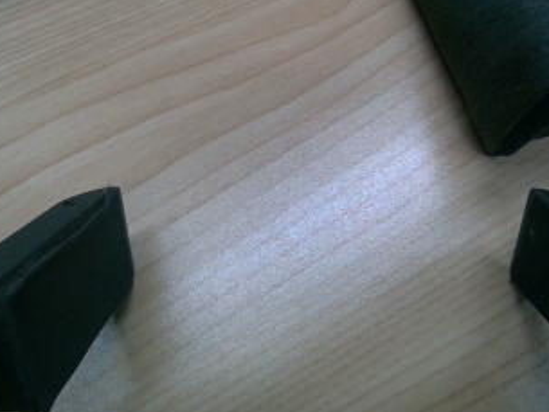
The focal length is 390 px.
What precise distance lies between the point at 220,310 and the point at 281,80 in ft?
0.23

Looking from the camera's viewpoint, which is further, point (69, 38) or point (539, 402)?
point (69, 38)

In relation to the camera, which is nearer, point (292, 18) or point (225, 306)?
point (225, 306)

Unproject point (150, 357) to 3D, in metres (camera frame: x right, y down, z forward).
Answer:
(-0.029, 0.035, 0.092)

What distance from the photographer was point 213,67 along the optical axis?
0.12 metres

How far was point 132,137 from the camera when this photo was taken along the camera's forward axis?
116mm

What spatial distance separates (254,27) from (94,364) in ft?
0.36

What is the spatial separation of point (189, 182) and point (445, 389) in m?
0.08

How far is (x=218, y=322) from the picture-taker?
0.09 metres

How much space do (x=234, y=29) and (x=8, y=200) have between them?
85 millimetres

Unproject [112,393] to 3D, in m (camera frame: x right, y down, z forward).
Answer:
(-0.036, 0.042, 0.090)

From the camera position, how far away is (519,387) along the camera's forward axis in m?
0.09

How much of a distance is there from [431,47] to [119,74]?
0.10 meters

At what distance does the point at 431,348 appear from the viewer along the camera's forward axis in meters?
0.09

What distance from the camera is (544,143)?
109 mm

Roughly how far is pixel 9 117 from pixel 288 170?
3.35 inches

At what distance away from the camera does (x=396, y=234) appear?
0.10 meters

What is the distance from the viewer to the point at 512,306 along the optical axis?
0.09 metres

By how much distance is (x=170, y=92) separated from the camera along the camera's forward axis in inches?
4.80

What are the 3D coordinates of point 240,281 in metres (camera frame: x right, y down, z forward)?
(-0.008, 0.019, 0.098)
